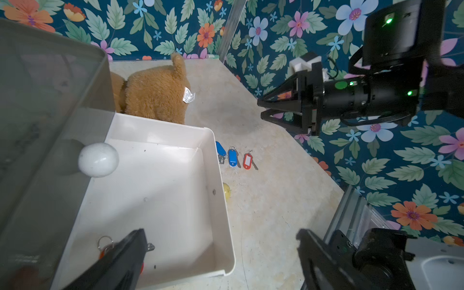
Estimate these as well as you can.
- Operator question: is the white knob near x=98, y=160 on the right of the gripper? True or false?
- false
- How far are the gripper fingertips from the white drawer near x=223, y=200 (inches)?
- roughly 5.3 inches
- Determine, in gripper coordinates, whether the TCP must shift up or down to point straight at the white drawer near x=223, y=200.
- down
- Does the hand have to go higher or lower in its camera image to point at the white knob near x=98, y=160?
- up
